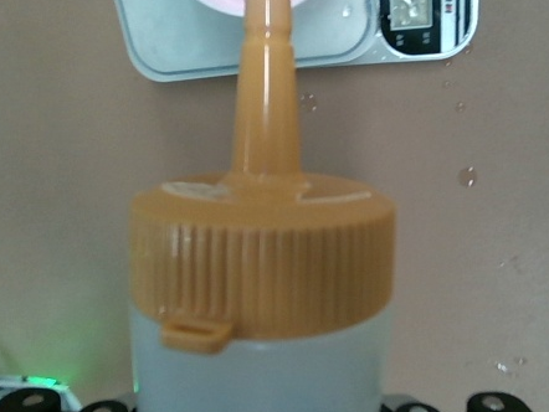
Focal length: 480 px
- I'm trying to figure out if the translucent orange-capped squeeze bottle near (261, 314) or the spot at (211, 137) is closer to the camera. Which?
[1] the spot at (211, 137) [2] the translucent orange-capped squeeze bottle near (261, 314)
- 2
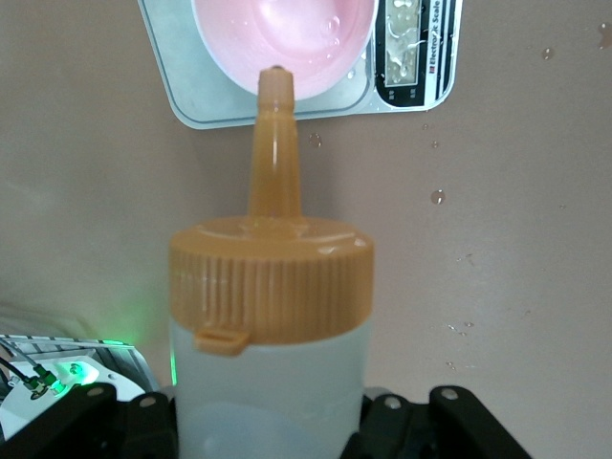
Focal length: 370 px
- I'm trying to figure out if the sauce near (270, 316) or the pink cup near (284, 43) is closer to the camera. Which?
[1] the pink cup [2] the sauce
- 2
